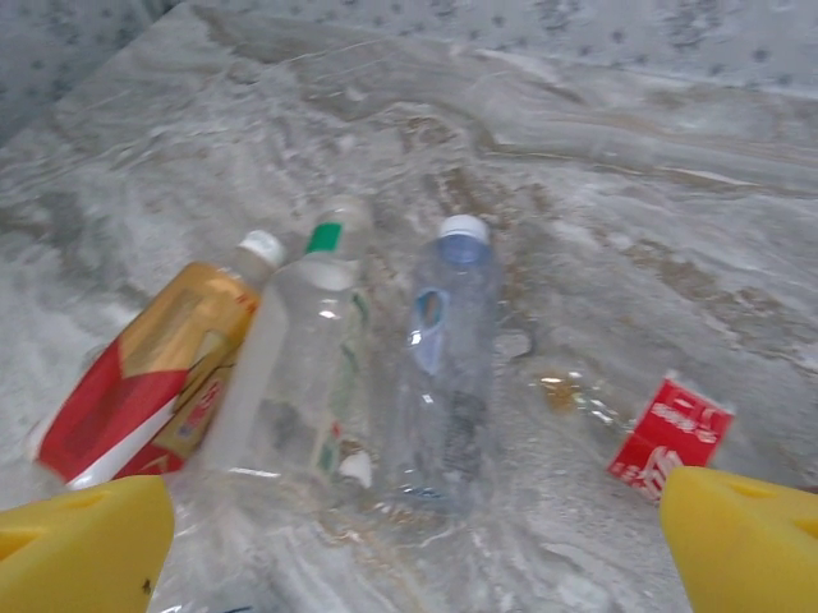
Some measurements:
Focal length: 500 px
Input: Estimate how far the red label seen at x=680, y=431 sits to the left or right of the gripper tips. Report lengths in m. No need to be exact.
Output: right: 0.12 meters
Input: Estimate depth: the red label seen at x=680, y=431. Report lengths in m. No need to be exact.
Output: roughly 0.22 meters
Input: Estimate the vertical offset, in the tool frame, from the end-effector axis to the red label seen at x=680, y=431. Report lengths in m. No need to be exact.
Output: down: 0.07 meters
